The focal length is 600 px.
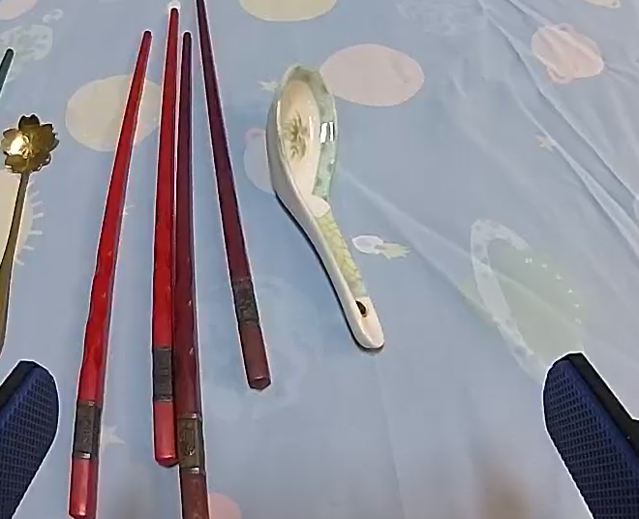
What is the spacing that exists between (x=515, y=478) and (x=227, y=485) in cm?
8.9

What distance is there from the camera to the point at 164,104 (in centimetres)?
26.0

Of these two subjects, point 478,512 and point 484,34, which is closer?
point 478,512

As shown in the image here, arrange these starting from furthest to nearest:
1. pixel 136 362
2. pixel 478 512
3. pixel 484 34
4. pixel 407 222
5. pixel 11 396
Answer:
1. pixel 484 34
2. pixel 407 222
3. pixel 136 362
4. pixel 478 512
5. pixel 11 396

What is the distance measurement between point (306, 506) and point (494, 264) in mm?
109

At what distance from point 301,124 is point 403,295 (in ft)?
0.259

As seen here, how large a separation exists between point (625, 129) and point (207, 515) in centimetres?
24.2

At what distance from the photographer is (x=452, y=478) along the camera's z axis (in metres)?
0.174

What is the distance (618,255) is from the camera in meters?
0.217

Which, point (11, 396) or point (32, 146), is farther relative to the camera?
point (32, 146)

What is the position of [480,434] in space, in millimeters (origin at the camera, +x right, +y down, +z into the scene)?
(51, 56, 182)

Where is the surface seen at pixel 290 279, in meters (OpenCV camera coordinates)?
(-0.010, 0.007, 0.214)

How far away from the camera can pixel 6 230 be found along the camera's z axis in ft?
0.742

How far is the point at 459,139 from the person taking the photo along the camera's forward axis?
0.817ft

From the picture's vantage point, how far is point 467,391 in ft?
0.624

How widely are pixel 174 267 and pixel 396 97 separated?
126mm

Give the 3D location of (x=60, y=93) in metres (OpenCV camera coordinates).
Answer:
(-0.128, -0.080, 0.269)

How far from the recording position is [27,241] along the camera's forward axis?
0.224m

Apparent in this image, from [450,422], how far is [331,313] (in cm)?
5.6

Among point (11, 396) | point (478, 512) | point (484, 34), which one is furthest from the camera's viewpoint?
point (484, 34)

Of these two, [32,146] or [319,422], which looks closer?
[319,422]

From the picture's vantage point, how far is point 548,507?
0.548 ft

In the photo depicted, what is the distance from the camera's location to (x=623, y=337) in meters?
0.198
